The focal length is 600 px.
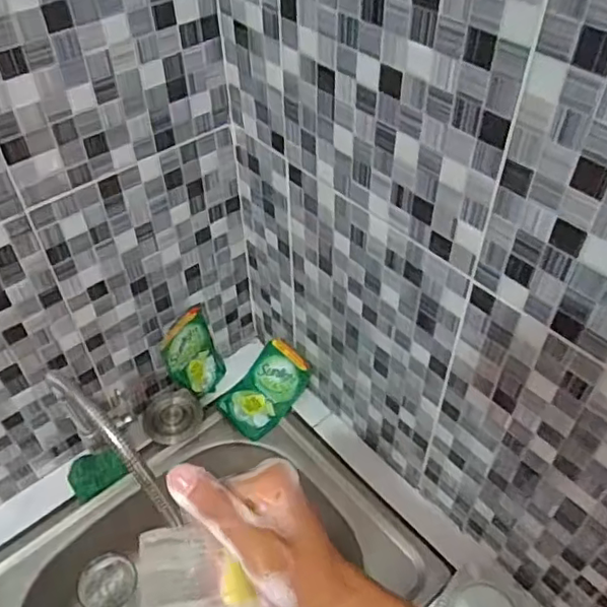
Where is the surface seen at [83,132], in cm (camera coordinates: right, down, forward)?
(-21.1, -16.4, 57.6)

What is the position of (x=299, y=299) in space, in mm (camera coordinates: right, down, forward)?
(-5, -5, 787)

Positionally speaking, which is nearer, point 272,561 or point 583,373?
point 272,561

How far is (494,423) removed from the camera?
23.29 inches

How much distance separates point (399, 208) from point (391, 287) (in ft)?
0.32

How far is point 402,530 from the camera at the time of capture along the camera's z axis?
76.6 cm

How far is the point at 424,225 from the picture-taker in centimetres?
52.7

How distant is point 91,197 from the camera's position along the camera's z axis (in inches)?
24.52

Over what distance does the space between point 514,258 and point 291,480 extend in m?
0.25

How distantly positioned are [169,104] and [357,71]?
0.739ft

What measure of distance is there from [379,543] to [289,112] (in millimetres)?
531

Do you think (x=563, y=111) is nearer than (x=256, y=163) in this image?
Yes

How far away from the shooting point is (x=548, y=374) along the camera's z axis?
1.639 ft

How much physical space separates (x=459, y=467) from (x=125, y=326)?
44.2cm

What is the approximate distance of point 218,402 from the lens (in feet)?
2.95

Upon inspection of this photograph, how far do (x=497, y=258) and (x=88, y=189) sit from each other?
408 mm

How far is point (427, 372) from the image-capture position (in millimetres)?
643

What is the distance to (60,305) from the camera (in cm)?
67.5

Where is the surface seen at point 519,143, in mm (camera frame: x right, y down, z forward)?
(148, -109, 410)

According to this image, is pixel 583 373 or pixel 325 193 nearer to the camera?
pixel 583 373

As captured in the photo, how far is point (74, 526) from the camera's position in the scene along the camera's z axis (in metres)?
0.77

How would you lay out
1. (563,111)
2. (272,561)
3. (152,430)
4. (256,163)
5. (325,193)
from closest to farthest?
(272,561), (563,111), (325,193), (256,163), (152,430)

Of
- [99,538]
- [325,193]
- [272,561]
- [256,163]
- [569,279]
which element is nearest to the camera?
[272,561]
